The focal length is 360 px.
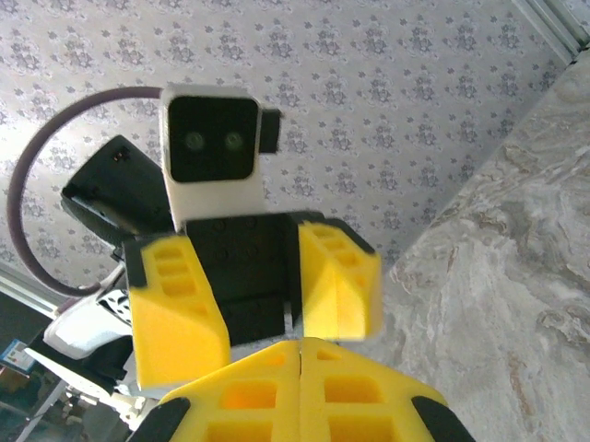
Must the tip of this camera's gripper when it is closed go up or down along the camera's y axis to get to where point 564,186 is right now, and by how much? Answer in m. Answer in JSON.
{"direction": "up", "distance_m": 0.083}

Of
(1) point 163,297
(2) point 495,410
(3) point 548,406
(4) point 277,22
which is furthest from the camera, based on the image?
(4) point 277,22

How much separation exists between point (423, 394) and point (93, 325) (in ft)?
1.26

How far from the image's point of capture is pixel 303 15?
629 mm

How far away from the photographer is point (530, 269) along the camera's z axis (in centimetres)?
45.0

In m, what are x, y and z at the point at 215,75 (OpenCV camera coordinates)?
(-0.145, -0.262, 0.641)

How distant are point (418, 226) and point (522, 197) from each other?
251 millimetres

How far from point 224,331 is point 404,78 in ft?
2.25

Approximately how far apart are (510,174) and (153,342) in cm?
62.8

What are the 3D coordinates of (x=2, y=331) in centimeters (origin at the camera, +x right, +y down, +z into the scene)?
(-59.4, 22.2, 72.0)

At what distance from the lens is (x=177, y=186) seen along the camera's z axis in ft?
0.57

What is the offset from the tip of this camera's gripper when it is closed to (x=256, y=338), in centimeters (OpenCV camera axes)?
(-2.2, 2.7, 9.8)

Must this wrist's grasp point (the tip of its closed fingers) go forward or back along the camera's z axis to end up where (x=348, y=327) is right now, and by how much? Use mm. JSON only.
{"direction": "forward", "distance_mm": 44}

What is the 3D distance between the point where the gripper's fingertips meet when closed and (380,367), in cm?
2.6

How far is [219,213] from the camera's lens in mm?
186

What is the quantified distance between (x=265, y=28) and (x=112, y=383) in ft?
1.97

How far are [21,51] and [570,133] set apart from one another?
2.913ft

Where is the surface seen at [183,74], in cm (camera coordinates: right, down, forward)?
(-19.9, -26.2, 63.5)

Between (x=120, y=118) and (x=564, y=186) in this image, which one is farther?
(x=120, y=118)

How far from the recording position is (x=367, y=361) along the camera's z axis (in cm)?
7.7

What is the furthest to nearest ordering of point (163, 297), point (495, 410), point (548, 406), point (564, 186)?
point (564, 186) > point (495, 410) > point (548, 406) > point (163, 297)

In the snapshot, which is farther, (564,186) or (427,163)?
(427,163)

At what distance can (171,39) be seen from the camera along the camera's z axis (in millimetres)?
617

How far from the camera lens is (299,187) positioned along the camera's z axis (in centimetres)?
71.6

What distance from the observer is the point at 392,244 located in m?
0.77

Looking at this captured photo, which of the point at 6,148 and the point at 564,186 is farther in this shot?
the point at 6,148

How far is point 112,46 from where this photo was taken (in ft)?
2.01
